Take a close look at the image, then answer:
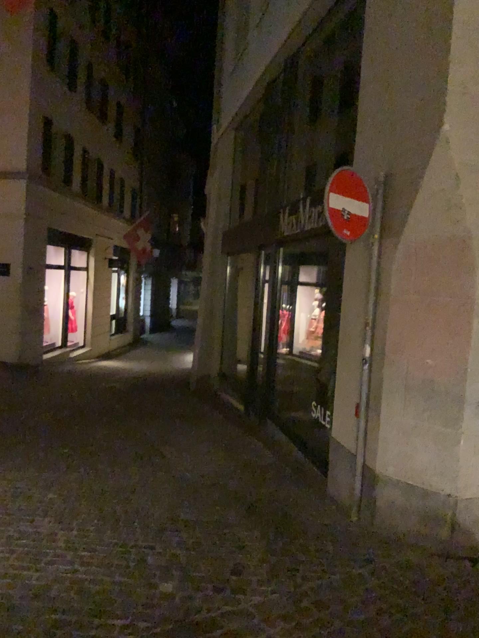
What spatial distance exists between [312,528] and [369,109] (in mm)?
3334

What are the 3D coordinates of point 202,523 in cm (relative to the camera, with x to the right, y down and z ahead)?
(-26, 153, 386)

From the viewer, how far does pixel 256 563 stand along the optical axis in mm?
3268

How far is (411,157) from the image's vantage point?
3.72 m

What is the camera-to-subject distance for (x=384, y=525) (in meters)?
3.93

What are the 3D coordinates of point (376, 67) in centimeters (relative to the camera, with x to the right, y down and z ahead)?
(113, -201, 437)

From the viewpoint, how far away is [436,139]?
349 cm

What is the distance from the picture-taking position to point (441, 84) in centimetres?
344

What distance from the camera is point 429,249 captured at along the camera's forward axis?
368 centimetres

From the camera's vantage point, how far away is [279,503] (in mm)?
4391

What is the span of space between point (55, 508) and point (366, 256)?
10.2 feet

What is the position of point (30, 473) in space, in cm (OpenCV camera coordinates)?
(-181, 140, 462)

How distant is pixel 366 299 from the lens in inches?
168

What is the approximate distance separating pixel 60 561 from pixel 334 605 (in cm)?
160

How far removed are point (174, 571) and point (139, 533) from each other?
0.59m

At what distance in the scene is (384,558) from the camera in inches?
137

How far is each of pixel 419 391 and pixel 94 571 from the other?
2.40 meters

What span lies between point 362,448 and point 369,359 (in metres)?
0.72
